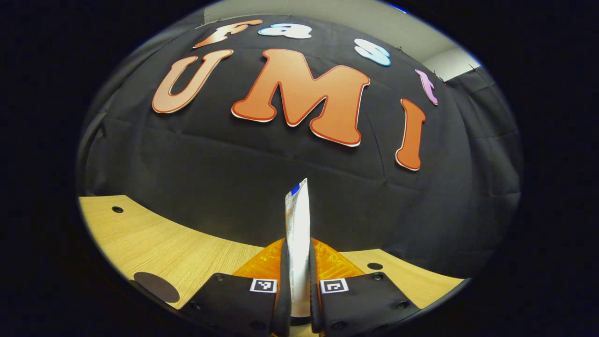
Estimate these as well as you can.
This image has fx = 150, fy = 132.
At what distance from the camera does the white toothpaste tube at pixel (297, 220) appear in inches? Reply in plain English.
About 4.9 in.
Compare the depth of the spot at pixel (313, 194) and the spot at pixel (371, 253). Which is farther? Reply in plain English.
The spot at pixel (371, 253) is further away.
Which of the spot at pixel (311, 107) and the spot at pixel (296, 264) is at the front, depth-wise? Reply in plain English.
That would be the spot at pixel (296, 264).
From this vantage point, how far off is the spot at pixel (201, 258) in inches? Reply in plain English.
About 10.3 in from the camera.
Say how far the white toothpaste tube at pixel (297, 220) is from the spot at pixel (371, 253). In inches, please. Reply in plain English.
I get 23.0 in.
